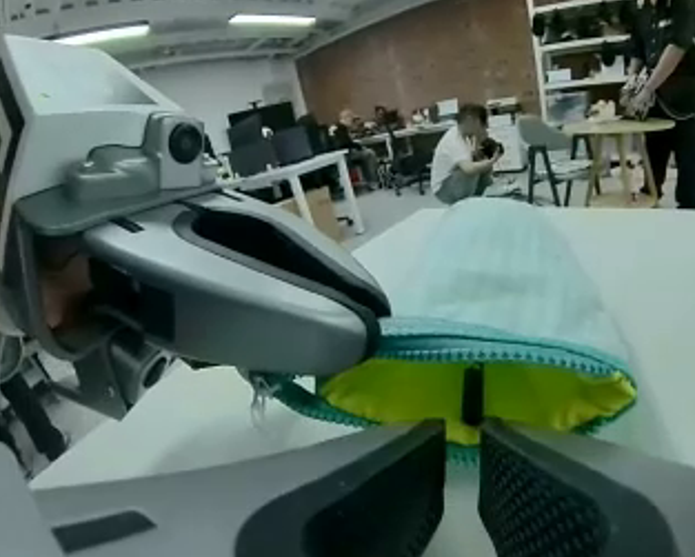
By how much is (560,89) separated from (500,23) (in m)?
1.252

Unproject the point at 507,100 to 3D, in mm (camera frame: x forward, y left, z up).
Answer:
(3484, -1847, 2223)

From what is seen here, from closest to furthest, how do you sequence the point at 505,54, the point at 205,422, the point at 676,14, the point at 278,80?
the point at 205,422, the point at 676,14, the point at 505,54, the point at 278,80

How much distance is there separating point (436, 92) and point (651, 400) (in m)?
5.024

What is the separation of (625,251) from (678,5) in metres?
1.837

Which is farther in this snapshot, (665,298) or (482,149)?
(482,149)

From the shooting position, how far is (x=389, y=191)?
446.5 cm

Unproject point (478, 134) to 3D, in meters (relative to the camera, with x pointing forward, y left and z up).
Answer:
(2.291, -0.947, 1.114)

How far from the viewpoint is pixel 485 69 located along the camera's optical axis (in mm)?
3620

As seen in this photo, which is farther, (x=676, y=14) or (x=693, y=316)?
(x=676, y=14)

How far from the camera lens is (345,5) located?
4350 millimetres

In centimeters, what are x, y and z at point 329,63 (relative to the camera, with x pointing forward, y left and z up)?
(530.3, 49.4, 363.1)

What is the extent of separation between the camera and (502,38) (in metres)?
3.272

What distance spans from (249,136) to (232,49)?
3171mm

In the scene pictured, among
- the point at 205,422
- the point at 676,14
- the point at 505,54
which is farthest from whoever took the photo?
the point at 505,54

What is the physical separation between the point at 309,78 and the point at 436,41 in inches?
104.46

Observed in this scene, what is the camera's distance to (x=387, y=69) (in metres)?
4.607

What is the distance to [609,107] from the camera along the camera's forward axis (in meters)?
2.442

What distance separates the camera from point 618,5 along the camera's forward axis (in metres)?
1.902

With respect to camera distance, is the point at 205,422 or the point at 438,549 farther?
the point at 205,422

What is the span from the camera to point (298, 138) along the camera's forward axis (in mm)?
2683

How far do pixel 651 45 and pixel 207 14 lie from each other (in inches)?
174.94

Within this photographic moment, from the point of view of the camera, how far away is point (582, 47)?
242.2 centimetres
